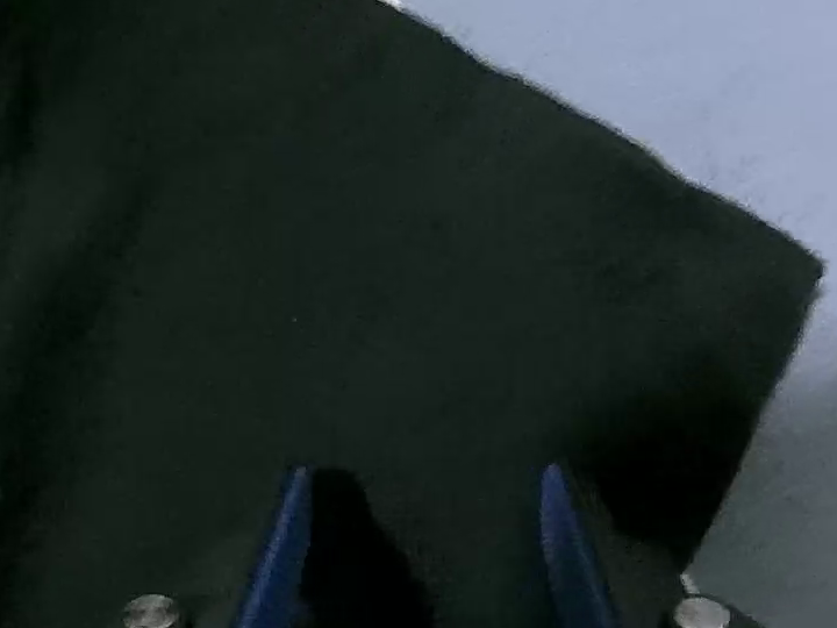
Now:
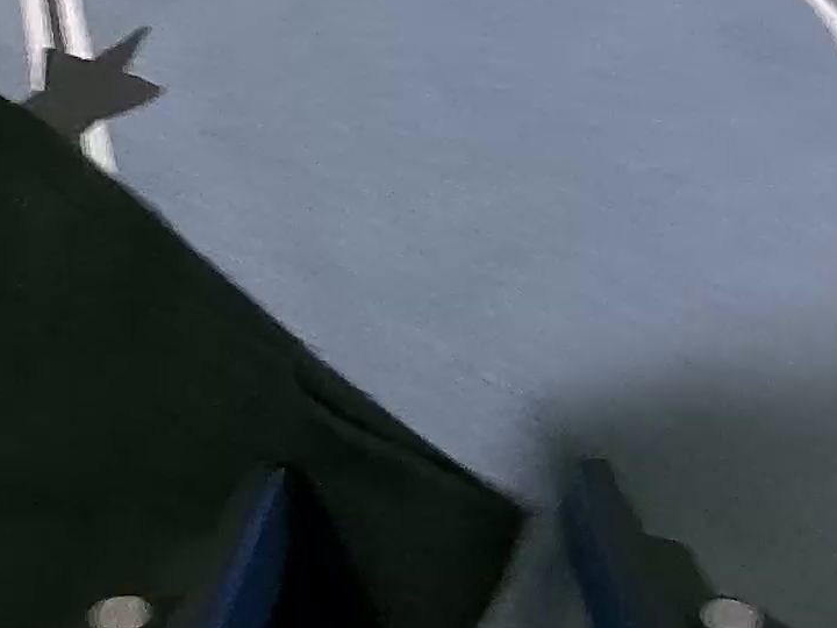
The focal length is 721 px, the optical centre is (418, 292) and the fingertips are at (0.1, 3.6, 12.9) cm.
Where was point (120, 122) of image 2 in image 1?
out of view
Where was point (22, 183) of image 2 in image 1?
[307, 15]
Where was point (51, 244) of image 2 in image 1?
[336, 73]
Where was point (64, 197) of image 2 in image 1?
[354, 27]
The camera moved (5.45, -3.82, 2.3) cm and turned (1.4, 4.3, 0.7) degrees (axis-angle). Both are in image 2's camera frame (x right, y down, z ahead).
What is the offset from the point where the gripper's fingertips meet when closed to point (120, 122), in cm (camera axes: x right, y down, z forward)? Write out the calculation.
In image 1: out of view, so can't triangulate
Estimated depth ≈ 16.0 cm
Right of the camera ≈ -7.2 cm
Down from the camera ≈ -4.1 cm
Offset = (right, down, depth) − fingertips = (-7.2, -4.1, 16.0) − (0.1, 3.6, 12.9) = (-7.3, -7.7, 3.1) cm
Is that point where the fingertips would close? no
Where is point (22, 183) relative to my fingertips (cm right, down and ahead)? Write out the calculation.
In image 1: (307, 15)
Lens distortion: too large to triangulate
Estimated depth ≈ 14.5 cm
Right of the camera ≈ -9.0 cm
Down from the camera ≈ -2.5 cm
Offset = (right, down, depth) − fingertips = (-9.0, -2.5, 14.5) − (0.1, 3.6, 12.9) = (-9.1, -6.1, 1.6) cm
Is that point where the fingertips would close? no
